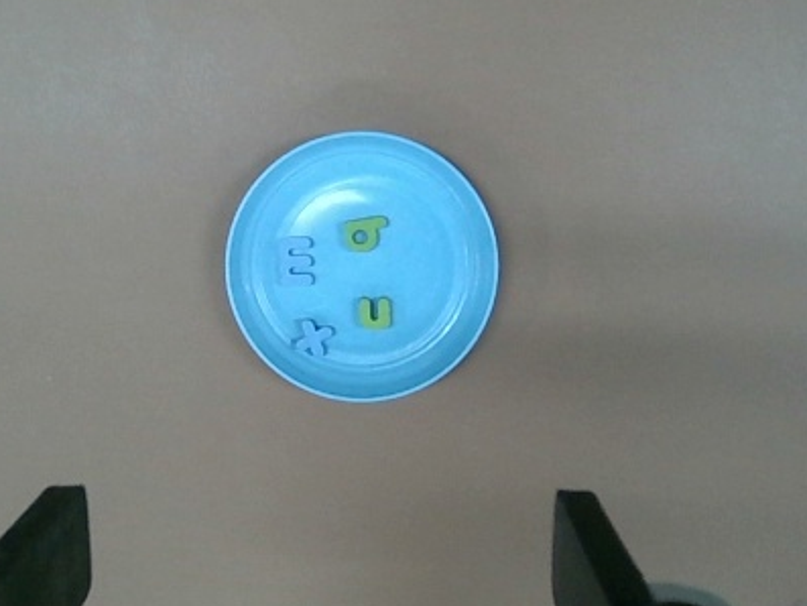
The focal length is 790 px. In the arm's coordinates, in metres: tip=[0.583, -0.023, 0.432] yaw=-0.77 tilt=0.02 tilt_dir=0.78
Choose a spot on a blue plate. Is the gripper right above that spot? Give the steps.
Blue plate: pixel (360, 267)
Where the gripper would land: (357, 277)
Offset right in the picture ≈ 0.002 m
Offset up in the picture ≈ 0.008 m
Picture right, in the arm's axes = (cos(yaw), sin(yaw)) = (cos(-0.77), sin(-0.77)) = (0.718, -0.696)
Picture up, in the arm's axes = (-sin(yaw), cos(yaw)) = (0.696, 0.718)
Move = offset right × picture right + offset up × picture up = 0.002 × (0.718, -0.696) + 0.008 × (0.696, 0.718) = (0.007, 0.004) m
Target = tip + move = (0.583, -0.023) + (0.007, 0.004) = (0.590, -0.019) m
Distance to move = √(0.007² + 0.004²) = 0.008 m
Lined up (within 0.02 m)? 0.008 < 0.02, so yes
